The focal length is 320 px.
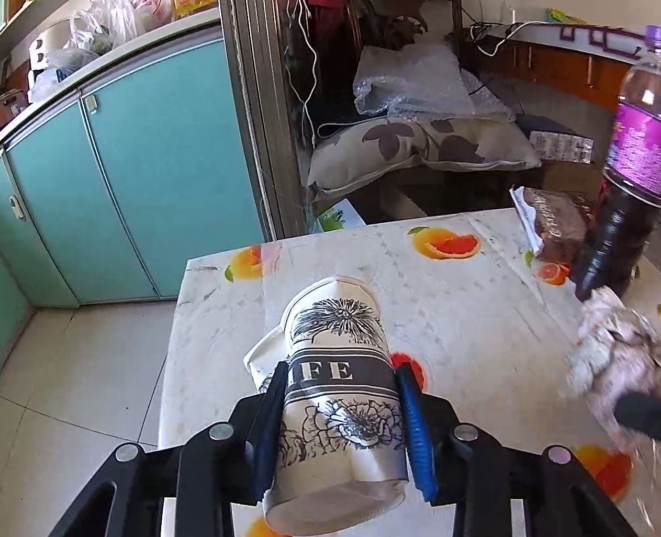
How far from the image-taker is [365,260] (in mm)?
289

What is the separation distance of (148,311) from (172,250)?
27.8cm

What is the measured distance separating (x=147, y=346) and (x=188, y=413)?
0.796 metres

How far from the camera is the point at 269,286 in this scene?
27.3cm

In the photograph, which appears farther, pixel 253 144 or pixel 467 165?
pixel 467 165

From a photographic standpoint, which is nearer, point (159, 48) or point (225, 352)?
point (225, 352)

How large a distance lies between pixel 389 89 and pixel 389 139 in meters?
0.123

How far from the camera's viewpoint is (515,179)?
0.722 meters

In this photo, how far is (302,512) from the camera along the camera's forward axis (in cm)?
7.3

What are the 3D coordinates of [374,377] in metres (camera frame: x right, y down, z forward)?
(0.014, 0.035, 0.098)

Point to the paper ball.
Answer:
(622, 354)

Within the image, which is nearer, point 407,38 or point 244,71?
point 244,71

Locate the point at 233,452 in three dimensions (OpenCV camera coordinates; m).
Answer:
(-0.026, 0.047, 0.070)

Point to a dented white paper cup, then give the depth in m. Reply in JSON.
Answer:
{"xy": [339, 412], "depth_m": 0.085}

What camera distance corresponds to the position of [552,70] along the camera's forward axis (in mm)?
435

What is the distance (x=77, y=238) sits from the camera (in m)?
0.775

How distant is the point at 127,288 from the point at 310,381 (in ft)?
3.454

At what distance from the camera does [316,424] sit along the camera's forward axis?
0.083m

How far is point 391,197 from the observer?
691mm
